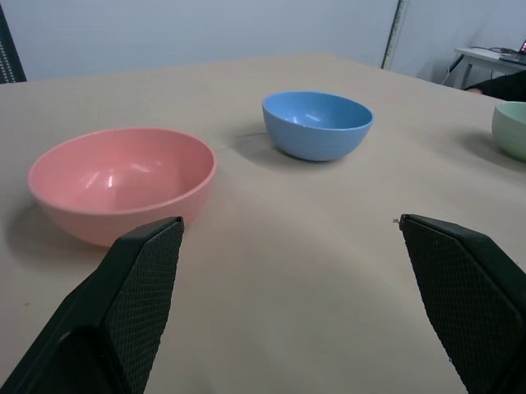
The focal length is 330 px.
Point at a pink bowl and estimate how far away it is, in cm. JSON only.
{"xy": [122, 182], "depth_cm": 29.0}
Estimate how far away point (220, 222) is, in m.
0.27
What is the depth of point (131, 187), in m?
0.28
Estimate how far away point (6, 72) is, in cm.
67.6
